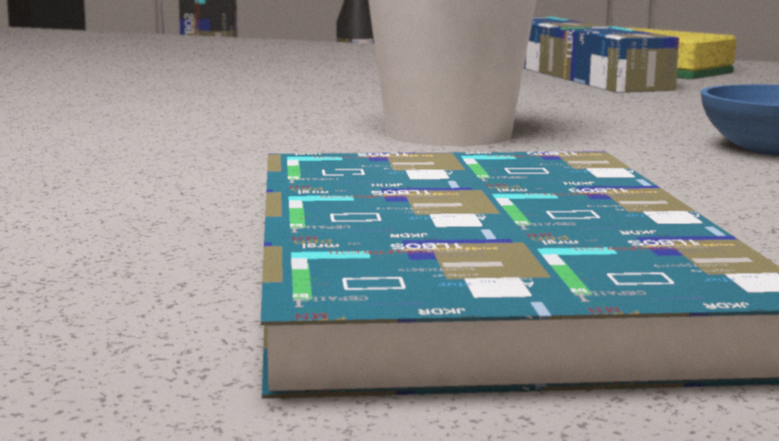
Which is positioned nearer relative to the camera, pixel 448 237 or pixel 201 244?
pixel 448 237

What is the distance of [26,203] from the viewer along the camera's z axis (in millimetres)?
419

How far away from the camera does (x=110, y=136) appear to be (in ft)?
1.831

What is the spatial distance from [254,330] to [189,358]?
24 millimetres

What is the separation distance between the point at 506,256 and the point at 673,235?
0.177 feet

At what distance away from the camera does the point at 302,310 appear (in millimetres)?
248

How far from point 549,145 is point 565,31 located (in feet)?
0.884

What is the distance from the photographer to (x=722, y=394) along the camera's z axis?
0.821 feet

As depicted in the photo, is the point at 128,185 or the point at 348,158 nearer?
the point at 348,158

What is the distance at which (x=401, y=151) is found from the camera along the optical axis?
1.734 ft

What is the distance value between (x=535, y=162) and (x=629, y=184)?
0.149ft

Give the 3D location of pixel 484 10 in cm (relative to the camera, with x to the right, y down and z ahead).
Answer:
(4.4, -9.6, 52.0)

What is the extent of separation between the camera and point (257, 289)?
1.051 feet

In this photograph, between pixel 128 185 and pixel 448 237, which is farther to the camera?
pixel 128 185

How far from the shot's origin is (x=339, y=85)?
754mm

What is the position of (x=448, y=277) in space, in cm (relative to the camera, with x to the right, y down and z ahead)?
(1.4, 1.4, 27.4)

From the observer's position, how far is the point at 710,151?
0.537 meters
